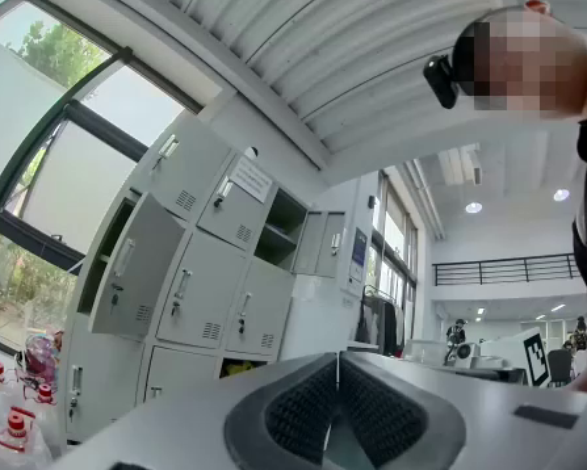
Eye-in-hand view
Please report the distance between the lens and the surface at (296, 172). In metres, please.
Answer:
1.959 m
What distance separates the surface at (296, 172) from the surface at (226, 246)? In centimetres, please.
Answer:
128.6 cm
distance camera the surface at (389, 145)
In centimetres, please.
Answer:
157.6 cm
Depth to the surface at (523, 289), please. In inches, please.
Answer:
118.3 in
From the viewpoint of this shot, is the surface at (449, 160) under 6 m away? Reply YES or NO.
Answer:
YES
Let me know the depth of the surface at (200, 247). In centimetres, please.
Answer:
82.6 cm
